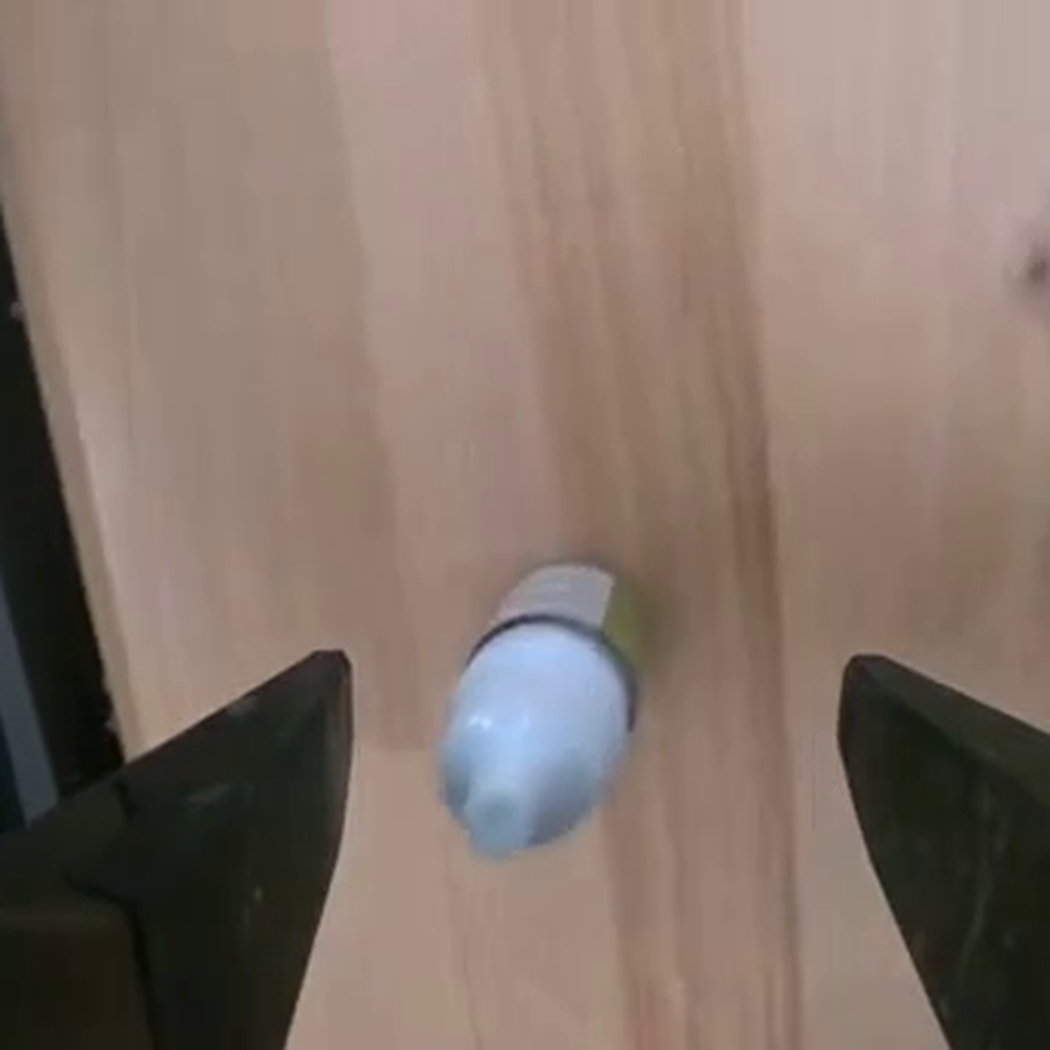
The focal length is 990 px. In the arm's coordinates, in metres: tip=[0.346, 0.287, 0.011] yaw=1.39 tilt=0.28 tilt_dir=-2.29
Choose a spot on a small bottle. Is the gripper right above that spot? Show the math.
Small bottle: pixel (541, 703)
Going straight down, the gripper lands at: (612, 715)
Offset right in the image ≈ -0.004 m
Offset up in the image ≈ 0.009 m
Image right, in the arm's axes = (cos(yaw), sin(yaw)) = (cos(1.39), sin(1.39)) = (0.180, 0.984)
Image up, in the arm's axes = (-sin(yaw), cos(yaw)) = (-0.984, 0.180)
Move = offset right × image right + offset up × image up = -0.004 × (0.180, 0.984) + 0.009 × (-0.984, 0.180) = (-0.010, -0.002) m
New position = tip + move = (0.346, 0.287) + (-0.010, -0.002) = (0.336, 0.285) m
Distance to move = √((-0.010)² + (-0.002)²) = 0.010 m
Lined up (within 0.02 m)? 0.010 < 0.02, so yes
